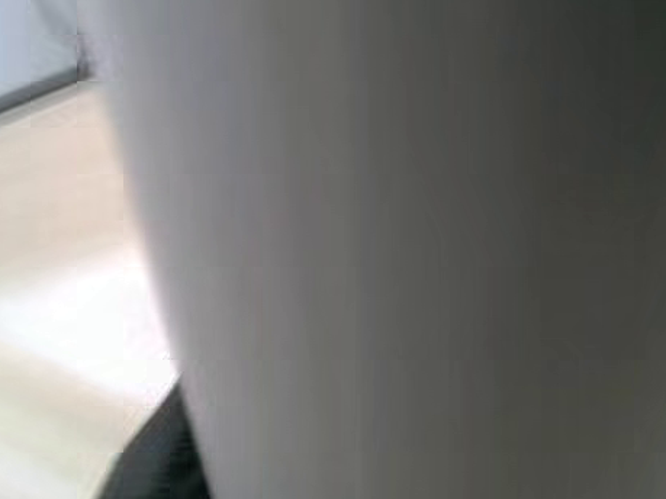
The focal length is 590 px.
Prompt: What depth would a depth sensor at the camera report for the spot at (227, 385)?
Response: About 0.059m

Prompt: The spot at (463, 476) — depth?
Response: About 0.054m

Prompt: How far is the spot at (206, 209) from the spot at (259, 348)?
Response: About 0.014m

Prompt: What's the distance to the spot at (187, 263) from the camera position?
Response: About 0.055m

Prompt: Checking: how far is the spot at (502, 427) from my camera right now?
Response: About 0.051m

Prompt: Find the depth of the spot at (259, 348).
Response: About 0.054m

